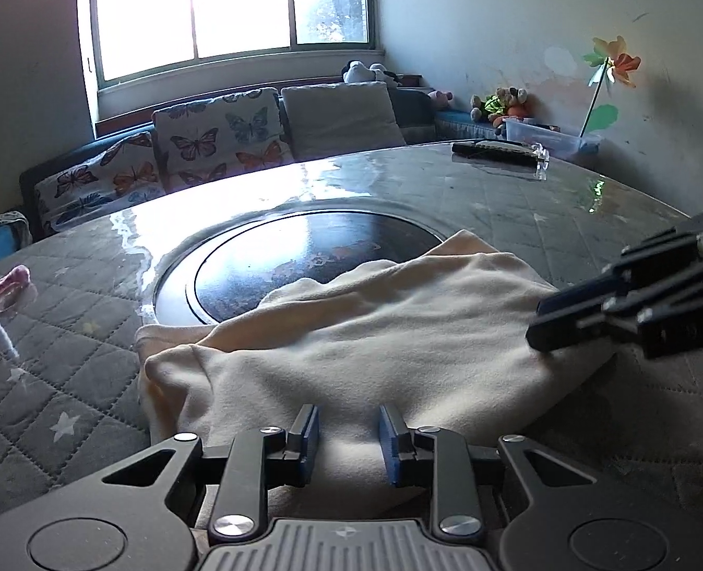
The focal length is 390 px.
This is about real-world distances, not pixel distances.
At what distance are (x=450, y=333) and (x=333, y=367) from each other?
7.0 cm

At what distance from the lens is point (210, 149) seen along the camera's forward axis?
1.621 m

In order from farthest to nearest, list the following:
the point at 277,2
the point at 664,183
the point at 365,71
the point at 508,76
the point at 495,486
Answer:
the point at 277,2 → the point at 365,71 → the point at 508,76 → the point at 664,183 → the point at 495,486

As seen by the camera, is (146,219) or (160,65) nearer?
(146,219)

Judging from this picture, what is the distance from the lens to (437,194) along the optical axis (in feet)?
1.561

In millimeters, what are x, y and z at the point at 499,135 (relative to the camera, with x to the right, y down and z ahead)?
(737, -767, 1756)

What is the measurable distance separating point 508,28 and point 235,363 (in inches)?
88.54

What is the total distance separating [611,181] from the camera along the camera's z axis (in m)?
0.589

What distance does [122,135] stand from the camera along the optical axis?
1.509 m

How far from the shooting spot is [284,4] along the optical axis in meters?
2.276

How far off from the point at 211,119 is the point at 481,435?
1812mm

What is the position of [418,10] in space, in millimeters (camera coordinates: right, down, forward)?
(460, -1908, 2158)

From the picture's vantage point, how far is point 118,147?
4.722 feet

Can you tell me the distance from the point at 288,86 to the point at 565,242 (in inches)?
93.76

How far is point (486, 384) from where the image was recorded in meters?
0.173

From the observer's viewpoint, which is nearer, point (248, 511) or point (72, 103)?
point (248, 511)

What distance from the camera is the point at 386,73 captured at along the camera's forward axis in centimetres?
209.2

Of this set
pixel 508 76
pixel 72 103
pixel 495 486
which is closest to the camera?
pixel 495 486

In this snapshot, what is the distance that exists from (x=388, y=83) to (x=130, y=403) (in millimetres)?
2285

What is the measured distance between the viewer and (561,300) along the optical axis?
0.622 ft

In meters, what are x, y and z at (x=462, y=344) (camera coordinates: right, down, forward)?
(0.061, 0.032, 0.205)

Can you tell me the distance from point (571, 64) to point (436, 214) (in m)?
1.693

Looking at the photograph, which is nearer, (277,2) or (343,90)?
(343,90)
